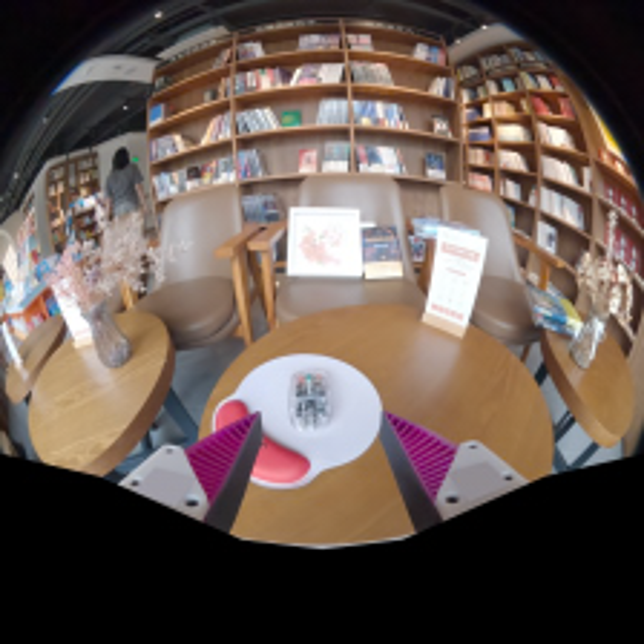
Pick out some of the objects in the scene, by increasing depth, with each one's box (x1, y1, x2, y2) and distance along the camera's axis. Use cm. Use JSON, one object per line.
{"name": "white sign", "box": [423, 227, 489, 336], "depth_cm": 43.8}
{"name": "brown leather chair", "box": [440, 184, 564, 348], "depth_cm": 75.4}
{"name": "brown leather chair", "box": [135, 184, 259, 351], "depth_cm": 90.1}
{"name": "book", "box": [362, 227, 402, 279], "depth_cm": 97.3}
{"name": "white framed picture", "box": [288, 207, 362, 276], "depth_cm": 99.6}
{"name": "brown leather chair", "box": [247, 175, 426, 328], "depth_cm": 99.7}
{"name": "book", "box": [431, 115, 451, 138], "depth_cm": 137.6}
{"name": "book", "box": [282, 109, 302, 126], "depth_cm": 151.8}
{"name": "book", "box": [426, 152, 446, 178], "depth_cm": 161.7}
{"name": "book", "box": [299, 150, 316, 172], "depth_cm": 177.7}

